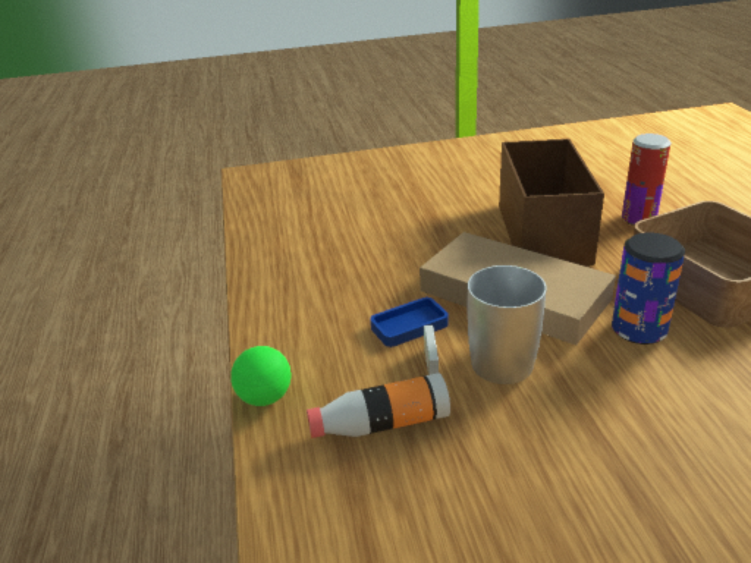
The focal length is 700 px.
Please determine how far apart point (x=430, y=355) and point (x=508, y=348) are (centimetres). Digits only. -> 8.8
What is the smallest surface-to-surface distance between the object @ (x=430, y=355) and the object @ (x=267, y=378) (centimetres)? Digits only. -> 15.6
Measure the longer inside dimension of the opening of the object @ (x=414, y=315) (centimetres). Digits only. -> 8.3
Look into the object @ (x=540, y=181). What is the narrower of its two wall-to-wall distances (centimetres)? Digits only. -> 10.0
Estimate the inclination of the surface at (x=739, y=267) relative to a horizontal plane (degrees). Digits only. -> 2
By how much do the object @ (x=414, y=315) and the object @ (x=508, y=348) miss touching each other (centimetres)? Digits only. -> 5.9
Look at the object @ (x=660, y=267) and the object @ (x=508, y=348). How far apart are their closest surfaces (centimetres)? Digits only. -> 11.0
